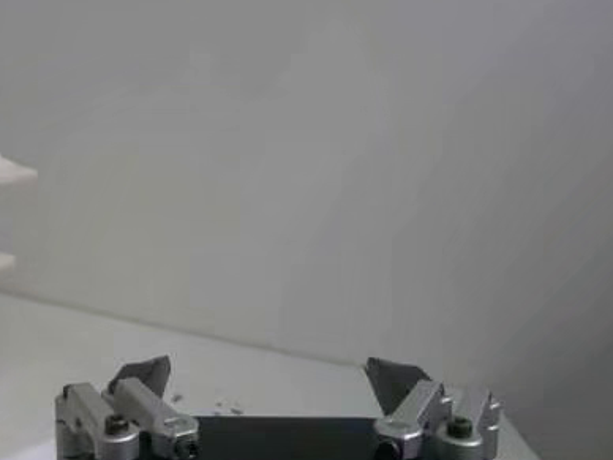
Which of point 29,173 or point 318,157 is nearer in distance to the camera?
point 29,173

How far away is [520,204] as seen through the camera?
1.905 feet

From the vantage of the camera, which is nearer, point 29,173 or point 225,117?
point 29,173

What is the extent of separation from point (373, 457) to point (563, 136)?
1.674 feet

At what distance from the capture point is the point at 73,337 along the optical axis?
0.51 meters

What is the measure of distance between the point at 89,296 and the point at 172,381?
0.638 ft

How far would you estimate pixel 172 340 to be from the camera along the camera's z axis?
56.6 cm

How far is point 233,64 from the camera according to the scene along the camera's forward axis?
0.56 metres

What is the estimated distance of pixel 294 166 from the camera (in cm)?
57.2

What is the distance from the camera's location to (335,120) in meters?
0.56

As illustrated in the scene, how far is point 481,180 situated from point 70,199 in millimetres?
459

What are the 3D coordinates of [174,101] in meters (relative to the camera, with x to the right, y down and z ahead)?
(-0.146, -0.140, 0.560)

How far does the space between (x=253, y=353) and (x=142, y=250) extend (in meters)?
0.17

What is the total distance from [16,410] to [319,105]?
16.07 inches

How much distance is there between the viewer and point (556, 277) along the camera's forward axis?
0.59 metres

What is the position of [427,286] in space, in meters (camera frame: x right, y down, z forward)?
(0.133, 0.064, 0.596)

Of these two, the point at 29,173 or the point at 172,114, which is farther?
the point at 172,114

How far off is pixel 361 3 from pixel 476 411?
1.563 feet

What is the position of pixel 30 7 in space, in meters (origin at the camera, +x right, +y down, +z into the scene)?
(-0.303, -0.245, 0.541)

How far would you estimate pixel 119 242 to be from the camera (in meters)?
0.59

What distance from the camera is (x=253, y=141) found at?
0.57 metres
